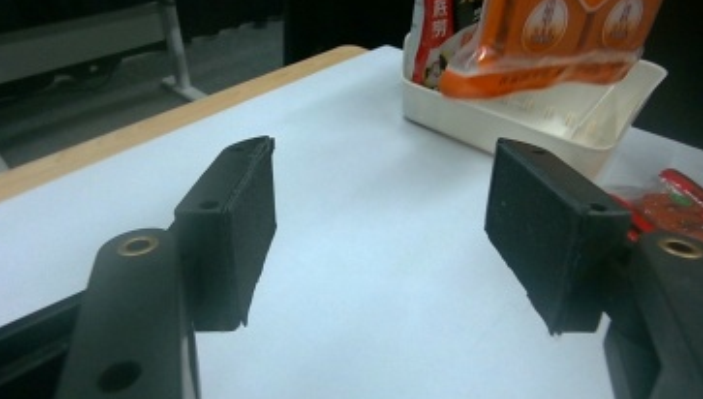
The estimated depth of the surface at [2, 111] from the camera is 66 inches.
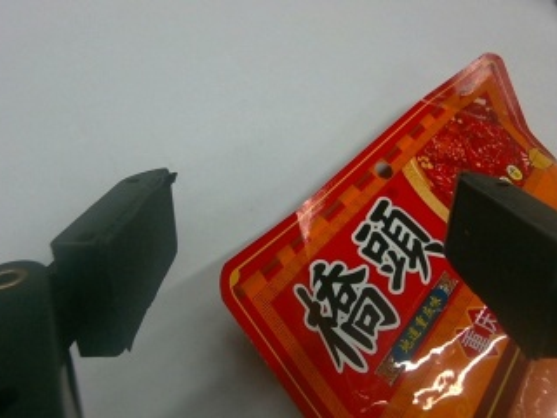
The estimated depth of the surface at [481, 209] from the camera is 4 inches.
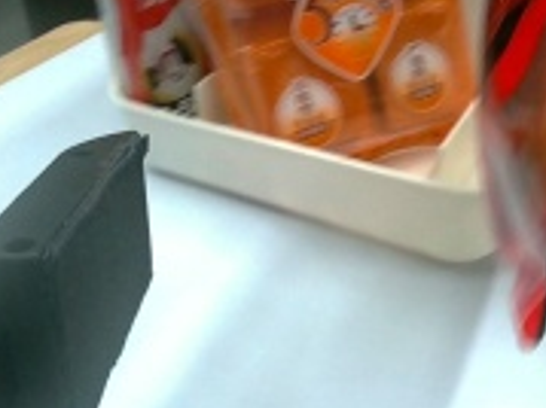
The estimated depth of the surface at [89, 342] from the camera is 3 inches.
